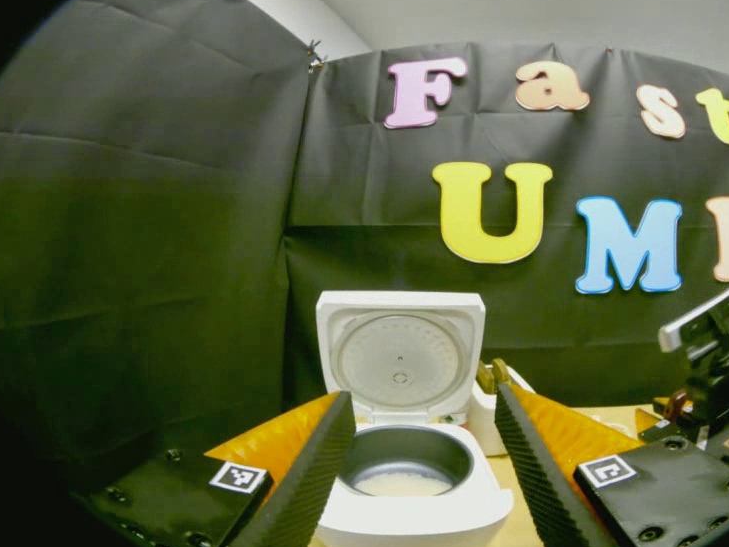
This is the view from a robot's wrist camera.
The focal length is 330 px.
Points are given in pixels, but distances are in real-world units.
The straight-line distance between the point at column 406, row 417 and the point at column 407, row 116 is 102.6 cm.
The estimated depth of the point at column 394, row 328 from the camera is 47.8 cm.
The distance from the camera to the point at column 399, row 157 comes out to 98.5 cm.
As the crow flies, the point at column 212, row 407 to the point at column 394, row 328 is 72.6 cm.
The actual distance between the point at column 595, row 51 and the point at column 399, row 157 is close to 91.1 cm.
